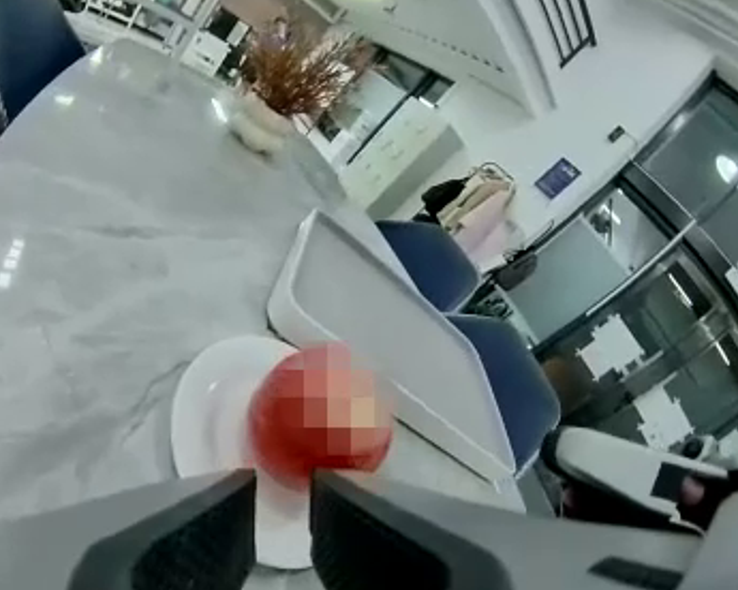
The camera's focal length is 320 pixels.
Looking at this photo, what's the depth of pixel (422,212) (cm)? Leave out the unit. 364.2
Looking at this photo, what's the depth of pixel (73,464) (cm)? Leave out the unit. 9.2
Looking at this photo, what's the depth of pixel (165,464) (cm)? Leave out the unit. 12.7
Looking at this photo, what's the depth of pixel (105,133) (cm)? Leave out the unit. 25.7
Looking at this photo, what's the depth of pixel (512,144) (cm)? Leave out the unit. 367.6
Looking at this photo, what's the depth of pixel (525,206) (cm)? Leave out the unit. 335.1
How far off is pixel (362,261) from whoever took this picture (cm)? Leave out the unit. 49.0
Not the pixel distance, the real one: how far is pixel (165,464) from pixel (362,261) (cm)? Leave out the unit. 39.8
